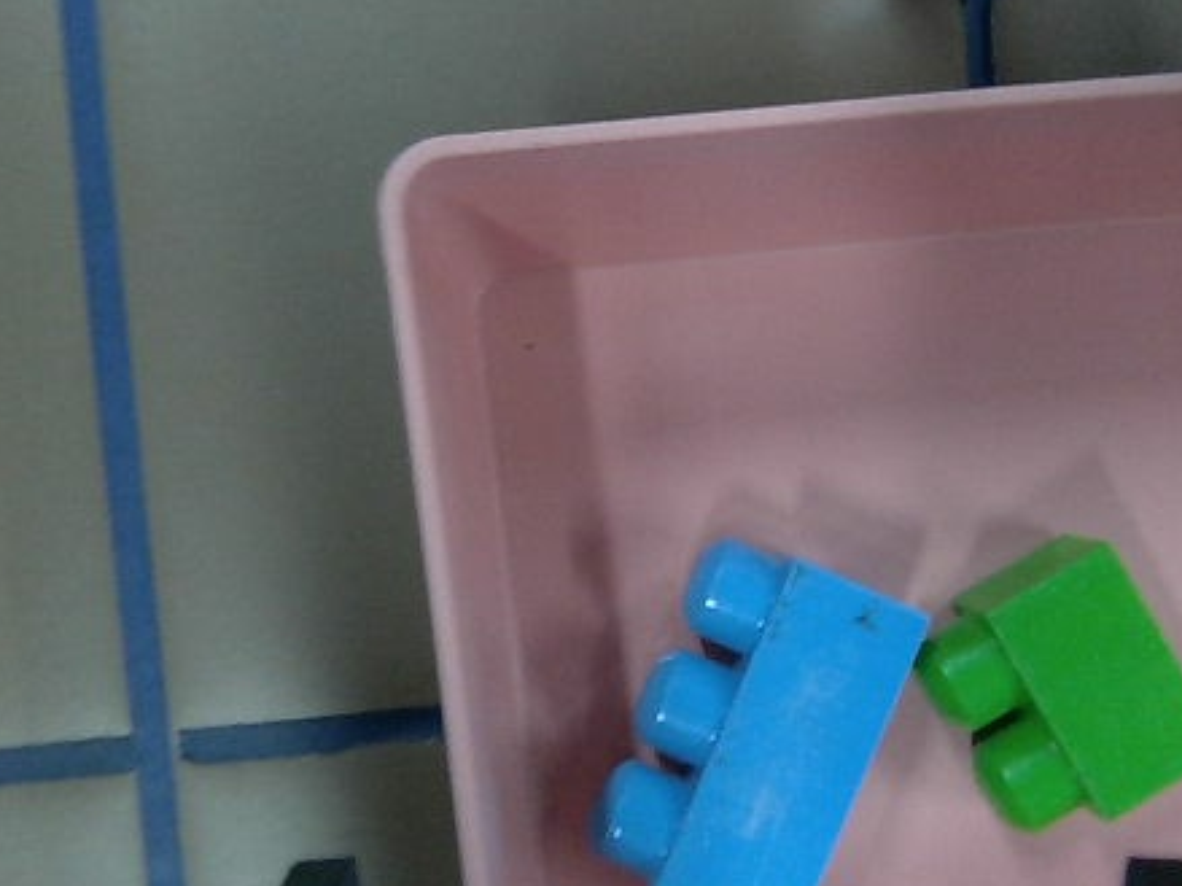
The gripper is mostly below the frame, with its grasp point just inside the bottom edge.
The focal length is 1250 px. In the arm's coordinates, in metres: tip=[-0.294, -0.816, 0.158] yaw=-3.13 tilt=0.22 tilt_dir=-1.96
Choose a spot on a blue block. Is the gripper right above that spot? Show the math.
Blue block: at (774, 731)
Going straight down, the gripper lands at: (655, 715)
Gap right in the picture ≈ 0.029 m
Gap up in the picture ≈ -0.004 m
Picture right, in the arm's axes = (cos(yaw), sin(yaw)) = (cos(-3.13), sin(-3.13)) = (-1.000, -0.012)
Picture up, in the arm's axes = (-sin(yaw), cos(yaw)) = (0.012, -1.000)
Move = gap right × picture right + gap up × picture up = 0.029 × (-1.000, -0.012) + (-0.004) × (0.012, -1.000) = (-0.029, 0.004) m
Target = tip + move = (-0.294, -0.816) + (-0.029, 0.004) = (-0.323, -0.812) m
Length of the move = √((-0.029)² + 0.004²) = 0.029 m
Lined up (within 0.02 m)? 0.029 ≥ 0.02, so no
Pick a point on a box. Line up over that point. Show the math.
Box: at (1180, 321)
Going straight down, the gripper lands at: (655, 715)
Gap right in the picture ≈ 0.154 m
Gap up in the picture ≈ 0.102 m
Picture right, in the arm's axes = (cos(yaw), sin(yaw)) = (cos(-3.13), sin(-3.13)) = (-1.000, -0.012)
Picture up, in the arm's axes = (-sin(yaw), cos(yaw)) = (0.012, -1.000)
Move = gap right × picture right + gap up × picture up = 0.154 × (-1.000, -0.012) + 0.102 × (0.012, -1.000) = (-0.153, -0.104) m
Target = tip + move = (-0.294, -0.816) + (-0.153, -0.104) = (-0.447, -0.920) m
Length of the move = √((-0.153)² + (-0.104)²) = 0.185 m
Lined up already (within 0.02 m)? 0.185 ≥ 0.02, so no
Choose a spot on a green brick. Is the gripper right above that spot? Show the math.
Green brick: at (1056, 666)
Going straight down, the gripper lands at: (655, 715)
Gap right in the picture ≈ 0.100 m
Gap up in the picture ≈ 0.010 m
Picture right, in the arm's axes = (cos(yaw), sin(yaw)) = (cos(-3.13), sin(-3.13)) = (-1.000, -0.012)
Picture up, in the arm's axes = (-sin(yaw), cos(yaw)) = (0.012, -1.000)
Move = gap right × picture right + gap up × picture up = 0.100 × (-1.000, -0.012) + 0.010 × (0.012, -1.000) = (-0.100, -0.011) m
Target = tip + move = (-0.294, -0.816) + (-0.100, -0.011) = (-0.394, -0.827) m
Length of the move = √((-0.100)² + (-0.011)²) = 0.101 m
Lined up (within 0.02 m)? 0.101 ≥ 0.02, so no
